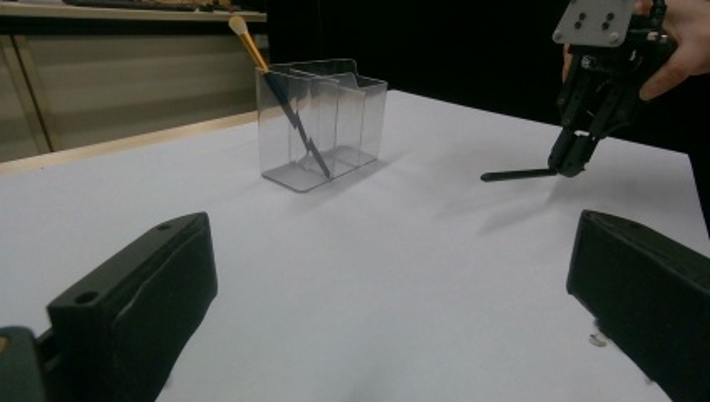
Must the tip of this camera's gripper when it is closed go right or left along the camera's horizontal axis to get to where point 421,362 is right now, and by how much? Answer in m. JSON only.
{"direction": "right", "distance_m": 0.023}

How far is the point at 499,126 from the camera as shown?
1.884ft

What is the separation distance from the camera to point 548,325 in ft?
0.697

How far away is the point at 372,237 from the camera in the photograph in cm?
27.7

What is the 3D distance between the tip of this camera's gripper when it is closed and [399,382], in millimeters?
98

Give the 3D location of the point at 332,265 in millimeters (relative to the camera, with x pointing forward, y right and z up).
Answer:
(243, -15, -43)

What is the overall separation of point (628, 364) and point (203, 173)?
0.345 meters

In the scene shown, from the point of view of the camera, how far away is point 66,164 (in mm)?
329

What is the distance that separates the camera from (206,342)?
18.1 centimetres

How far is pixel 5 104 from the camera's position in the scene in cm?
111.4

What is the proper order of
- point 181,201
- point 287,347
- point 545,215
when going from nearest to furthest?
point 287,347 < point 181,201 < point 545,215

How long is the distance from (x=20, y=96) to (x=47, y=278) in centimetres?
133.1

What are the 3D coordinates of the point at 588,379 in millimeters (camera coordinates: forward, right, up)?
(182, 118, -90)

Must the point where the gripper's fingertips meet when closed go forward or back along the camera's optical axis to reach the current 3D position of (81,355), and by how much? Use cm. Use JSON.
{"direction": "back", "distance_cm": 6.2}

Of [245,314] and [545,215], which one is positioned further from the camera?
[545,215]

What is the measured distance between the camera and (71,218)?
0.853 ft

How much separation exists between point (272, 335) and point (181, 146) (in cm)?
28.2

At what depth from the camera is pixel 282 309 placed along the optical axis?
0.676ft

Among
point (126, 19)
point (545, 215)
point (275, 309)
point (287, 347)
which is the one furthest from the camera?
point (126, 19)

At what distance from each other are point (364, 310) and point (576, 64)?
302mm

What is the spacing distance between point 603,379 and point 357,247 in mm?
159

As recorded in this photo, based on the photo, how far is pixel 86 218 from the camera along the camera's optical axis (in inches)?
10.31

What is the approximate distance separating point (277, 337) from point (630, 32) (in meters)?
0.335

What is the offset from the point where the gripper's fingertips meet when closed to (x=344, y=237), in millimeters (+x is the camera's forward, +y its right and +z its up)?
(160, -18, -20)

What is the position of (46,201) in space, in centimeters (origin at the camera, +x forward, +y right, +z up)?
(27.5, -23.7, -0.1)

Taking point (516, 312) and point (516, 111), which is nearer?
point (516, 312)

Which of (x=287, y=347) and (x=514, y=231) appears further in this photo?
(x=514, y=231)
